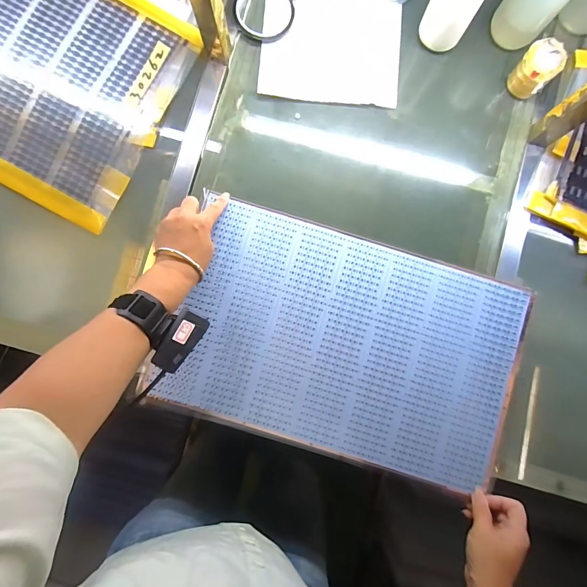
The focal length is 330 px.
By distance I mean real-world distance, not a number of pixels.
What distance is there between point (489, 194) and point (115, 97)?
570 mm

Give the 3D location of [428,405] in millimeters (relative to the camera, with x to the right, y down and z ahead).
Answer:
(196, 162, 474)

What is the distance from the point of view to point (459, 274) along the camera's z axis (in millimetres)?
486

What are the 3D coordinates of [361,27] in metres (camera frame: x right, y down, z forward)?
(0.104, -0.406, 0.501)

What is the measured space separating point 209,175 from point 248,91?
0.14m

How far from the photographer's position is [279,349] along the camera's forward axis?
0.48 m

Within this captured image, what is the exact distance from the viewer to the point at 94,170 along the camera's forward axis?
0.48 m

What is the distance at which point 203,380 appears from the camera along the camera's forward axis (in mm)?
465

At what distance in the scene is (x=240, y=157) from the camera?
1.635ft

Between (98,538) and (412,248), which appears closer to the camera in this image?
(412,248)

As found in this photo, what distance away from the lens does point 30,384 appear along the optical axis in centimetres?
27.5

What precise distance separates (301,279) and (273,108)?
26.7 cm

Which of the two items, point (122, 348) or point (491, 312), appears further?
point (491, 312)

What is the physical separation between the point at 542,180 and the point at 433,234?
0.592 feet

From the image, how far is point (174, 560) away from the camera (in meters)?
0.25

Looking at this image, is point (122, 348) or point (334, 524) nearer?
point (122, 348)

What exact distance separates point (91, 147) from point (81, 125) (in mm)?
33

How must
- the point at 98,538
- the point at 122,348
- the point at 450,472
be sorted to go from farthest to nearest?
the point at 98,538, the point at 450,472, the point at 122,348

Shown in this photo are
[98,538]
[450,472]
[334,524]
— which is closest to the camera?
[450,472]

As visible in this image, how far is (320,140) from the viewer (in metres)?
0.50

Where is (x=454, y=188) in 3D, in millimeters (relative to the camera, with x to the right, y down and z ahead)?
(242, -159, 494)

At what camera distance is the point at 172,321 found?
37.1 cm

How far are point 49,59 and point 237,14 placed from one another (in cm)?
28.2
